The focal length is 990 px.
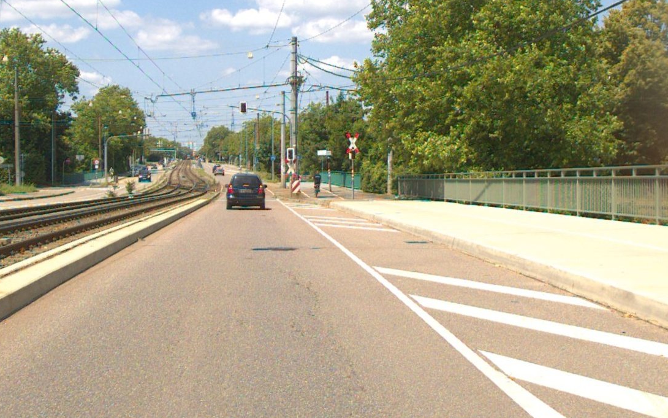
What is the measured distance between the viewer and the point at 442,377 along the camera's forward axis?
293 inches

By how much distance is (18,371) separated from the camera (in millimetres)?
7283

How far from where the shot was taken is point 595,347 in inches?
340

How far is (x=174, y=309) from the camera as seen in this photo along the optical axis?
10701 millimetres

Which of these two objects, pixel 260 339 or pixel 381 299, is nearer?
pixel 260 339

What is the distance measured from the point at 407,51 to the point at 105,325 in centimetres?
4101

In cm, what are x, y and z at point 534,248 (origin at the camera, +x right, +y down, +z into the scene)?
(319, 60, 1601)

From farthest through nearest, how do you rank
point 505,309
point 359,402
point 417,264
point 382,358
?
1. point 417,264
2. point 505,309
3. point 382,358
4. point 359,402

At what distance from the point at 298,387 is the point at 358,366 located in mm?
849

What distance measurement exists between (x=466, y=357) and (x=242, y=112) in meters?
58.2

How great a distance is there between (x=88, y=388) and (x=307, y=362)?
179 cm

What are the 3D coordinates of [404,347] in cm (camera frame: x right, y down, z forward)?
(60, 113, 858)

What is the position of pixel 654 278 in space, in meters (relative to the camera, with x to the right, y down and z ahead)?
(3.66, 0.76, 11.56)

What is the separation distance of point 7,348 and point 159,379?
1816 millimetres

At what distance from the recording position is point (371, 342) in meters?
8.72

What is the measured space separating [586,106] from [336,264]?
1408 inches

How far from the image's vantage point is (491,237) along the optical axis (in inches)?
732

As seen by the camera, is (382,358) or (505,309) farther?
(505,309)

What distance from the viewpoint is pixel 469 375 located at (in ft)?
24.3

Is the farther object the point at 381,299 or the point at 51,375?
the point at 381,299

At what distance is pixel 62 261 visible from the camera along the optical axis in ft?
44.4

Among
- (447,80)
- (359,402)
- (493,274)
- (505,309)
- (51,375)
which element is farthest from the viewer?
(447,80)

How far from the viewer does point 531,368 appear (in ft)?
25.4
